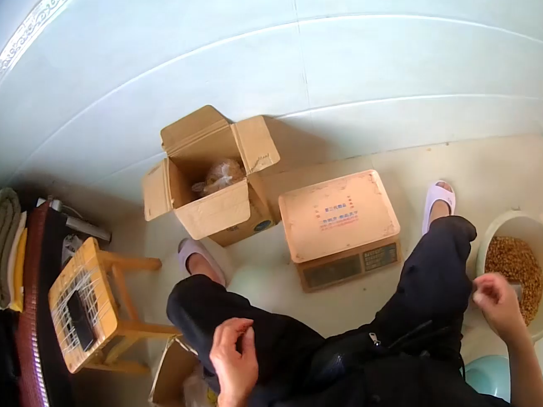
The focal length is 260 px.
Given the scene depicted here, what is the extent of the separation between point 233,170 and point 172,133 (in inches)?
9.40

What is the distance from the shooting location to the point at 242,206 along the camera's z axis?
0.633m

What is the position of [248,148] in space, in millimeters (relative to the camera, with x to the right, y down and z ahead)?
(-64, -144, 667)

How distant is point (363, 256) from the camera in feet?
2.386

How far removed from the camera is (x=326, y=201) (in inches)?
30.53

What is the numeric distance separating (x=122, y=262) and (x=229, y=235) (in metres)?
0.397

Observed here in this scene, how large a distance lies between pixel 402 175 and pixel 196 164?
754mm

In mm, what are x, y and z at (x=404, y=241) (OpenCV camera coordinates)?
(471, 135, 824)

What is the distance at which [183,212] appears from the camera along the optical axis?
2.105 feet

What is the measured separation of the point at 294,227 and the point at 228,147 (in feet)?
1.124

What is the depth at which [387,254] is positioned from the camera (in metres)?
0.719

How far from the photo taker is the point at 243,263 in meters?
0.893

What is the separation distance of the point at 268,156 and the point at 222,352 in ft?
1.509

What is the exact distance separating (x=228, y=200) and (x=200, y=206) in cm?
7.7

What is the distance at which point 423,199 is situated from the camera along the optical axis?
858mm

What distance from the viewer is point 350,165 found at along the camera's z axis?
95.8 cm

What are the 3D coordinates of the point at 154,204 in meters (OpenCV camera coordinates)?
(-0.325, -0.002, 0.663)

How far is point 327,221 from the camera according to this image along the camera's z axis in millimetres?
762
